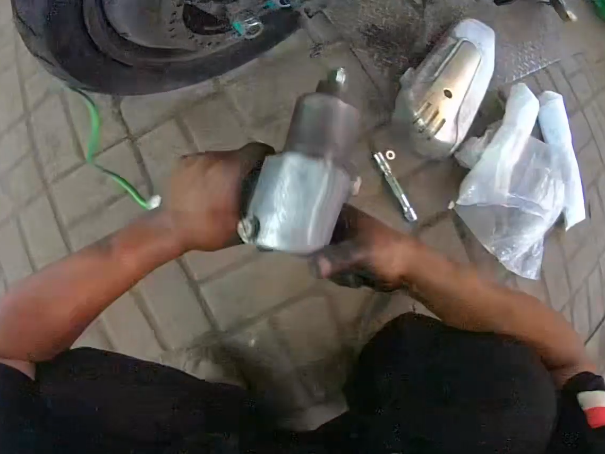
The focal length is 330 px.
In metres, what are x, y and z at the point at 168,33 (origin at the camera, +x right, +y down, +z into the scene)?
(-0.150, -0.238, 0.321)

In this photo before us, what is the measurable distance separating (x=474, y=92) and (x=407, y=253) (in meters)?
0.526

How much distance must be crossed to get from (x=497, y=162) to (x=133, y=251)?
2.133 ft

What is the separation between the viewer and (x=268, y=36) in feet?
1.684

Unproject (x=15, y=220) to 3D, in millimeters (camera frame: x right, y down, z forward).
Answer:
(-636, -20, 522)

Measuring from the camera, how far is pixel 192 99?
60.1cm

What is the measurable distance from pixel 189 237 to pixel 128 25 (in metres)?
0.277

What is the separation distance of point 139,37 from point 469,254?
2.294 ft

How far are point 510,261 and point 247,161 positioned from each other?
0.635 metres

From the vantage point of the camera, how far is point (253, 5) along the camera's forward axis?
300mm

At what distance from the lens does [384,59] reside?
0.637 meters

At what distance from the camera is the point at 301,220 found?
0.260 metres

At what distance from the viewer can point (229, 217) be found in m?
0.284

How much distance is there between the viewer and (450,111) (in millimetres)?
574

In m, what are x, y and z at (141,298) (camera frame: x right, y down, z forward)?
(-0.301, 0.136, 0.556)

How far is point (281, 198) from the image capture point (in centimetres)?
26.4

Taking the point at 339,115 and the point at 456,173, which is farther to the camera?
the point at 456,173

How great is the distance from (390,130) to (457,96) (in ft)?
0.547

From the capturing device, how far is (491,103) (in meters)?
0.675
